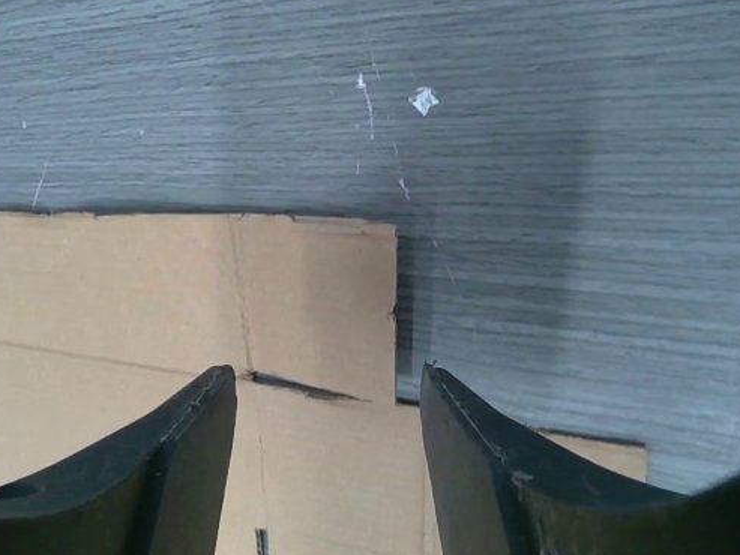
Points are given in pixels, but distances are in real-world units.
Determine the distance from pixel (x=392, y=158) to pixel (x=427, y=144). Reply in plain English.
Estimated: 11 millimeters.
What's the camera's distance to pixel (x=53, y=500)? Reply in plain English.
It's 64 millimeters away.
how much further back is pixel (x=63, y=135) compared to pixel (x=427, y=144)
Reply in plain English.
Looks like 45 millimeters.
